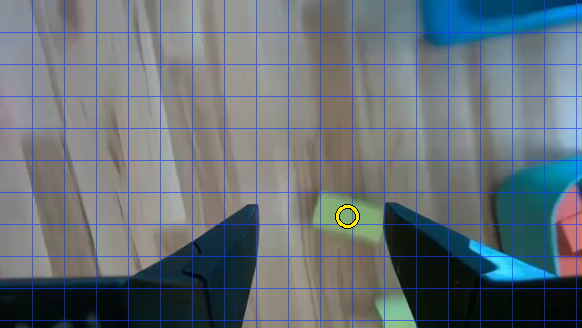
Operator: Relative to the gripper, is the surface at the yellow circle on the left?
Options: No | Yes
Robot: No
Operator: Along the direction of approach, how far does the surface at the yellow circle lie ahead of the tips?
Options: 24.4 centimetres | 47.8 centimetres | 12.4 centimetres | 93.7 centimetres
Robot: 12.4 centimetres
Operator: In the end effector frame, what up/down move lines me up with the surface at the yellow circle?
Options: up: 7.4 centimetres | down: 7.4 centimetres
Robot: down: 7.4 centimetres
